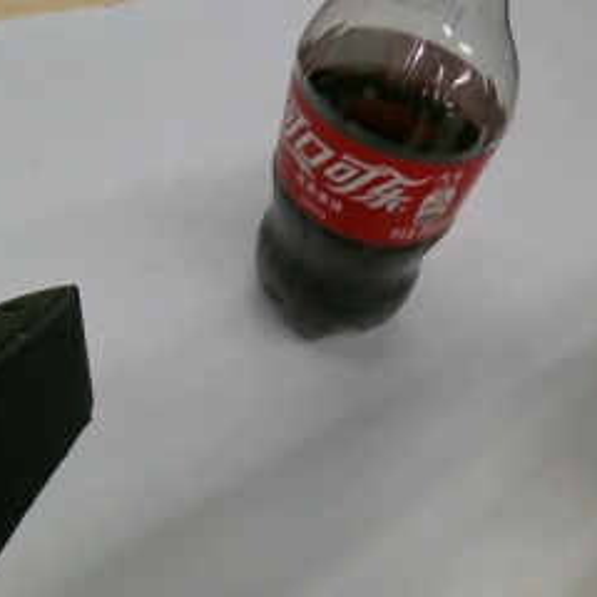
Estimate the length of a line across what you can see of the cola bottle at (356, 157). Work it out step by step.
Real size ≈ 5.6 cm
Edge pixels: (280, 141), (474, 183)
Apparent size = √((474 − 280)² + (183 − 141)²) = 198 px
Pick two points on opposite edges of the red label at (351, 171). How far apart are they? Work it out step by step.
Real size ≈ 5.5 cm
Edge pixels: (280, 145), (457, 211)
Apparent size = √((457 − 280)² + (211 − 145)²) = 189 px
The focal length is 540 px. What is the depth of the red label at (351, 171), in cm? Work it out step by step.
Depth = focal length × real size / apparent size = 540 × 5.5 / 189 = 15.7 cm
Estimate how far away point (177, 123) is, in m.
0.268
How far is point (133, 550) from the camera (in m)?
0.162
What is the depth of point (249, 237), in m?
0.237
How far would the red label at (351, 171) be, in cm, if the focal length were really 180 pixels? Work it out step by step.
Depth = focal length × real size / apparent size = 180 × 5.5 / 189 = 5.2 cm
